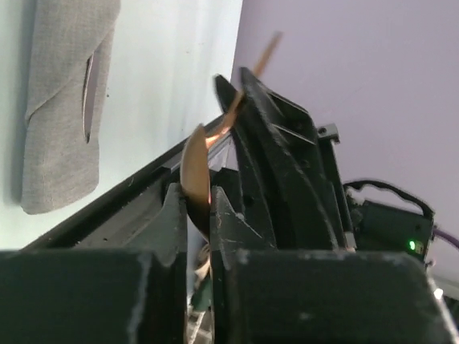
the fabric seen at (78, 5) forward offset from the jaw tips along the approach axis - 0.171m
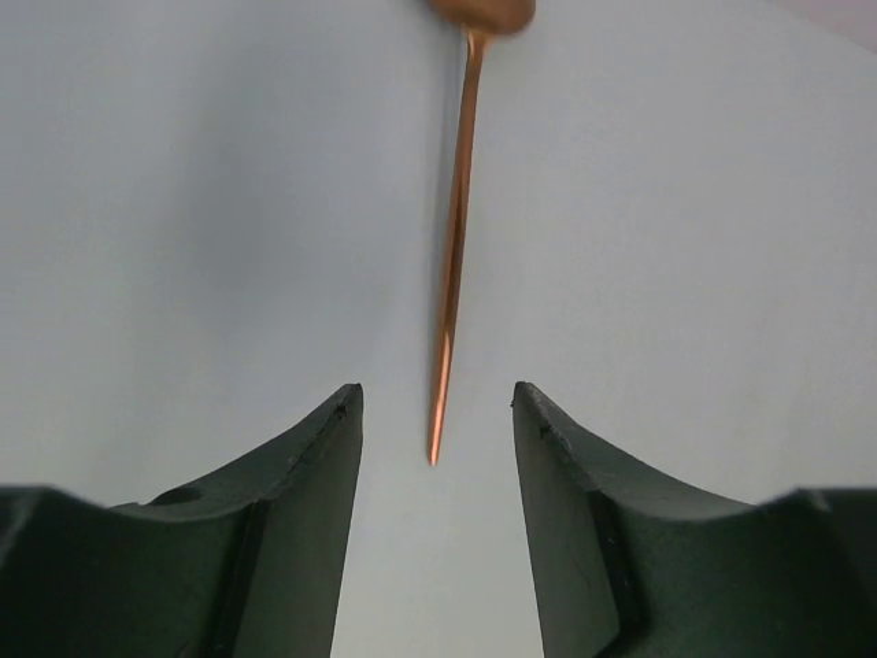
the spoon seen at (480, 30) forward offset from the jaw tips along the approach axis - 0.132m
